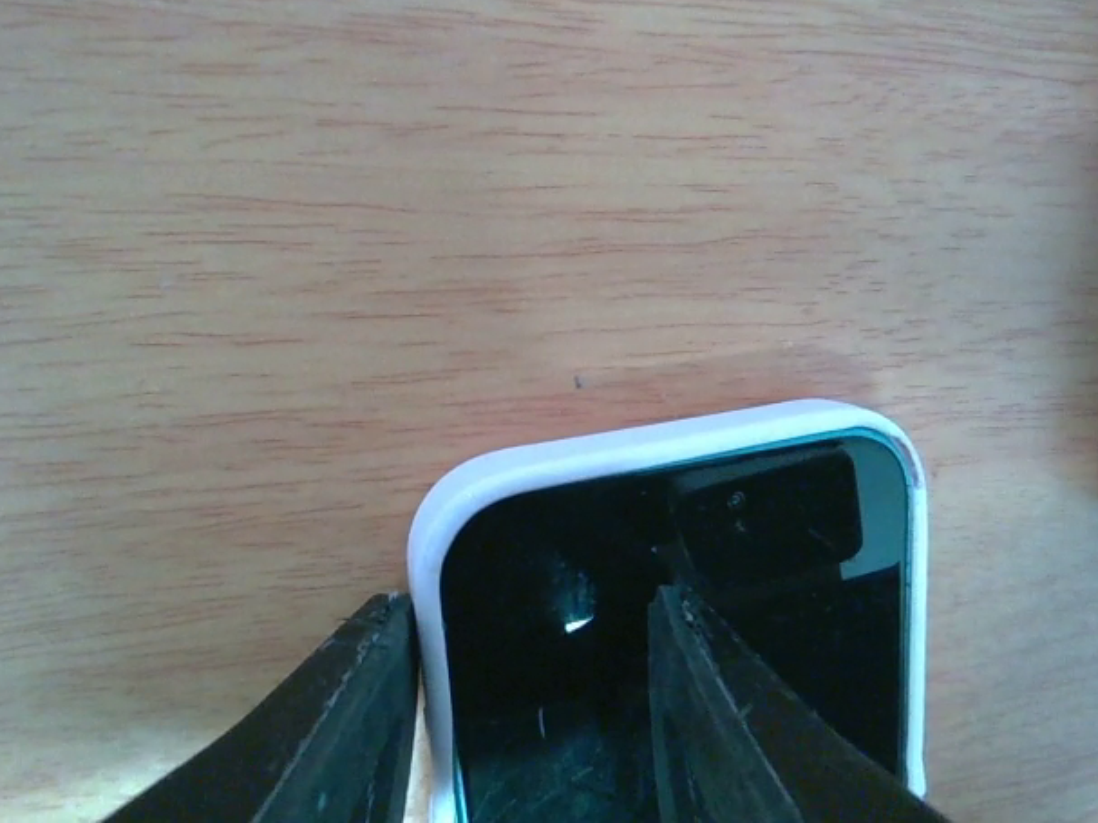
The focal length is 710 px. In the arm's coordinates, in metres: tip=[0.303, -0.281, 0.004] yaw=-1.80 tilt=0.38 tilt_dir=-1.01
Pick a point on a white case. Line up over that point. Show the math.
White case: pixel (501, 474)
Going straight down, the gripper lands at: (534, 634)
Gap right in the picture ≈ -0.005 m
Gap up in the picture ≈ 0.023 m
Picture right, in the arm's axes = (cos(yaw), sin(yaw)) = (cos(-1.80), sin(-1.80)) = (-0.227, -0.974)
Picture up, in the arm's axes = (-sin(yaw), cos(yaw)) = (0.974, -0.227)
Move = gap right · picture right + gap up · picture up = -0.005 · (-0.227, -0.974) + 0.023 · (0.974, -0.227) = (0.024, 0.000) m
Goal = tip + move = (0.303, -0.281) + (0.024, 0.000) = (0.327, -0.281) m
Length of the move = √(0.024² + 0.000²) = 0.024 m
Lined up before moving (within 0.02 m)? 0.024 ≥ 0.02, so no
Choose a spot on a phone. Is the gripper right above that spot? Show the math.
Phone: pixel (782, 507)
Going straight down, the gripper lands at: (534, 634)
Gap right in the picture ≈ 0.033 m
Gap up in the picture ≈ 0.017 m
Picture right, in the arm's axes = (cos(yaw), sin(yaw)) = (cos(-1.80), sin(-1.80)) = (-0.227, -0.974)
Picture up, in the arm's axes = (-sin(yaw), cos(yaw)) = (0.974, -0.227)
Move = gap right · picture right + gap up · picture up = 0.033 · (-0.227, -0.974) + 0.017 · (0.974, -0.227) = (0.009, -0.036) m
Goal = tip + move = (0.303, -0.281) + (0.009, -0.036) = (0.312, -0.317) m
Length of the move = √(0.009² + (-0.036)²) = 0.037 m
Lined up (within 0.02 m)? 0.037 ≥ 0.02, so no
